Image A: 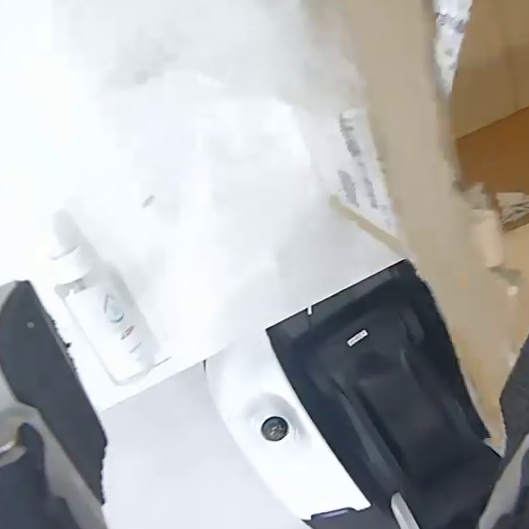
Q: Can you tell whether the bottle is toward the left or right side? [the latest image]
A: left
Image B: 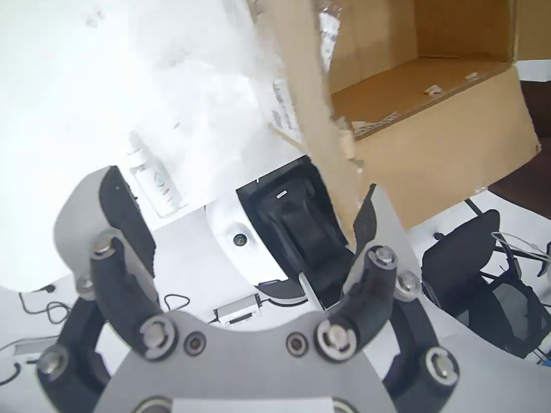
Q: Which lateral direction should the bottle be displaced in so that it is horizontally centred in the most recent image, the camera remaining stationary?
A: right
